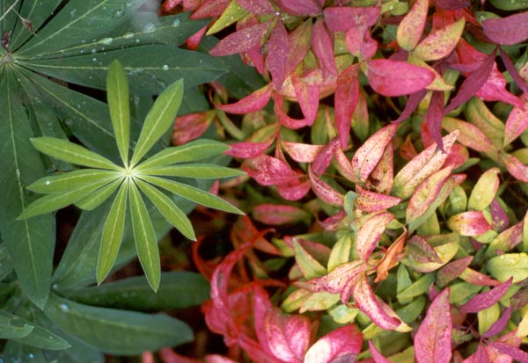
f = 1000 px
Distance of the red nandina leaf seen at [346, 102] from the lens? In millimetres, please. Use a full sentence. From the lens, the red nandina leaf seen at [346, 102] is about 485 millimetres away.
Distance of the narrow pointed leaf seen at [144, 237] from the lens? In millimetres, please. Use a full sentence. From the lens, the narrow pointed leaf seen at [144, 237] is about 495 millimetres away.
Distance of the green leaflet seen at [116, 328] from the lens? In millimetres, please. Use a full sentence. From the lens, the green leaflet seen at [116, 328] is about 580 millimetres away.
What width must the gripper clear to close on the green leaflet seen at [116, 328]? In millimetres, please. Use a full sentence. Edge to edge, the green leaflet seen at [116, 328] spans 25 millimetres.
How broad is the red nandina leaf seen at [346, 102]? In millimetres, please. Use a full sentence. Measured across, the red nandina leaf seen at [346, 102] comes to 11 millimetres.
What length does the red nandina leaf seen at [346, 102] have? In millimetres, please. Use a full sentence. Physically, the red nandina leaf seen at [346, 102] is about 39 millimetres in length.
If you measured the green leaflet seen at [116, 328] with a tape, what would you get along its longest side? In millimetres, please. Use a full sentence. The length of the green leaflet seen at [116, 328] is about 86 millimetres.
